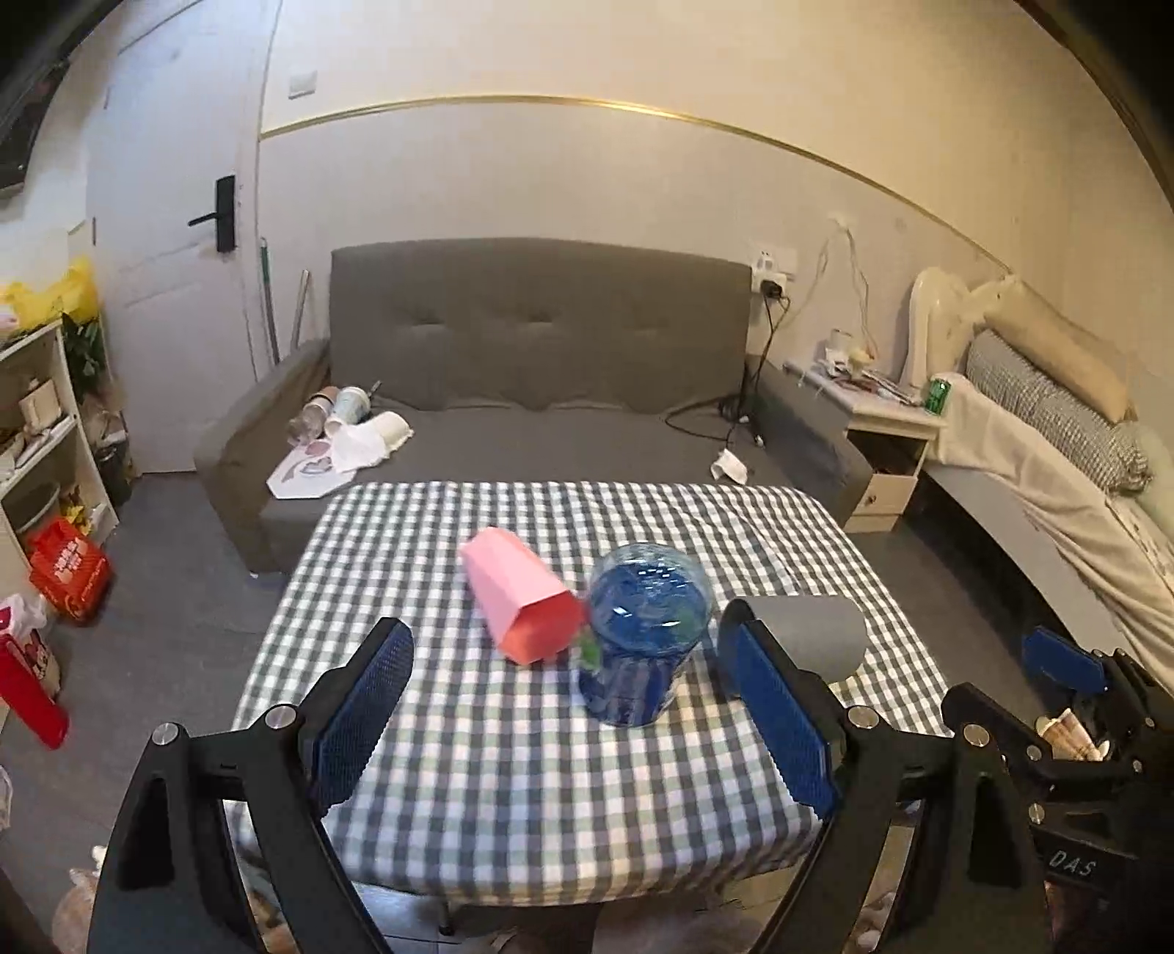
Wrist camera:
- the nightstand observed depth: 41 in
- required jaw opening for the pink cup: 2 in
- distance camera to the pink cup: 11 in
